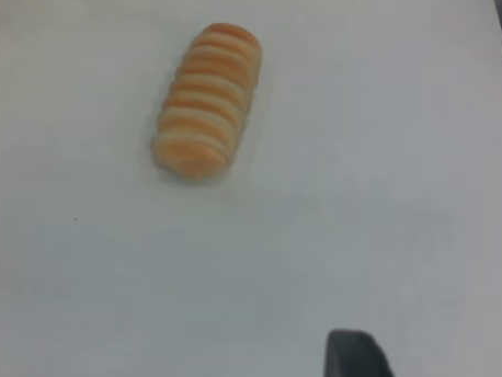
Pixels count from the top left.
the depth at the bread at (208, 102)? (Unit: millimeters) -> 497 mm
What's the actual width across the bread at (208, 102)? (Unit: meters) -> 0.061 m
